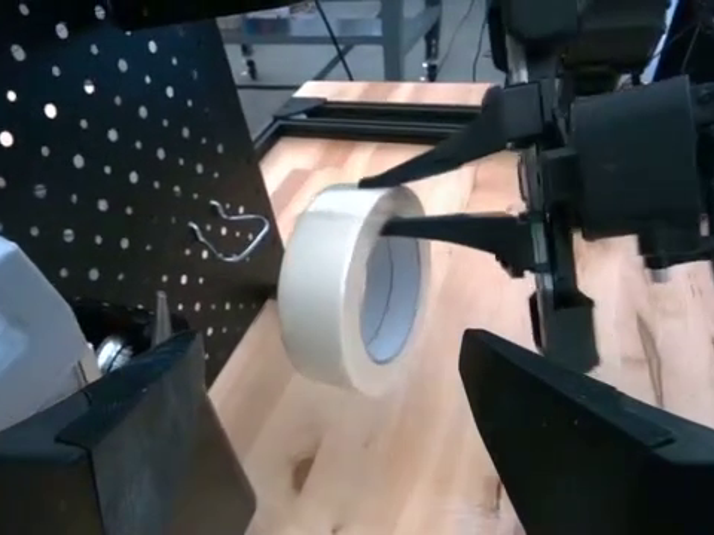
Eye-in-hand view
### how far the white tape roll from gripper fingers
Approx. 112 mm.

